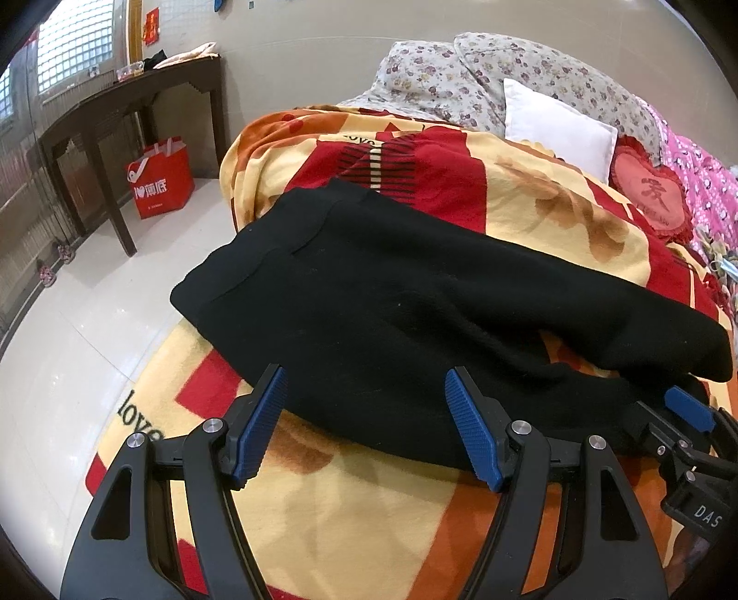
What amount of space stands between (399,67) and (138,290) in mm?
1242

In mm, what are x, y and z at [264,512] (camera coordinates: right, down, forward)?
(-56, 116, 118)

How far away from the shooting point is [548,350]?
194mm

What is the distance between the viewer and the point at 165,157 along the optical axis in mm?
1010

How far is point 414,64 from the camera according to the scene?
2.147ft

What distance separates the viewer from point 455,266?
213 mm

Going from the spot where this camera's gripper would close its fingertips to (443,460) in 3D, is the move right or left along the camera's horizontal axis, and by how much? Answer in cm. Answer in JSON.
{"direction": "right", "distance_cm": 4.1}

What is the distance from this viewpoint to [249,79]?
104.7 centimetres

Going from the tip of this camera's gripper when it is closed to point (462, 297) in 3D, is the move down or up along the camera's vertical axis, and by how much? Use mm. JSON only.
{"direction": "up", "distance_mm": 38}

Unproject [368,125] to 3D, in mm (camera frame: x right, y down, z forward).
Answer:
(6, -348, 485)

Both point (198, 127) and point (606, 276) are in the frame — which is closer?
point (606, 276)

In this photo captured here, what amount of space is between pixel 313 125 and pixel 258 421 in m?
0.51

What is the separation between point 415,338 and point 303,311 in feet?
0.24

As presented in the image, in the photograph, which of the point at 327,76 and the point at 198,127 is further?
the point at 198,127

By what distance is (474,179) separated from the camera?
11.06 inches

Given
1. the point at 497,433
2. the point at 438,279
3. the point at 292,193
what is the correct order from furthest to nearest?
the point at 292,193
the point at 438,279
the point at 497,433

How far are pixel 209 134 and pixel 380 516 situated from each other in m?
1.86

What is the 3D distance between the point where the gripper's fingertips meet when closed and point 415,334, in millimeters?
60

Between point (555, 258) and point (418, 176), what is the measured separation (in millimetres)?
173

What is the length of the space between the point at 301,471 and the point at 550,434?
0.517 feet

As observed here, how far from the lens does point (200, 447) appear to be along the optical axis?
0.202 ft

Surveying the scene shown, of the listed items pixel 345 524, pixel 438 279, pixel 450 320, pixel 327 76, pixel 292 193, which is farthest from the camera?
pixel 327 76

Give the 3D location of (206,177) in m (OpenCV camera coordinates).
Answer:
(-1.013, -0.794, 1.488)

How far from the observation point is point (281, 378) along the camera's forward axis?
108mm

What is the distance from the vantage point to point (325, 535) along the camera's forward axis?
0.11 metres

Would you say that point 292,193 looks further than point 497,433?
Yes

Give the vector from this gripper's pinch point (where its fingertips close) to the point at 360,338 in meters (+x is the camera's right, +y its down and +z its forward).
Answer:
(-0.002, -0.014, 0.034)
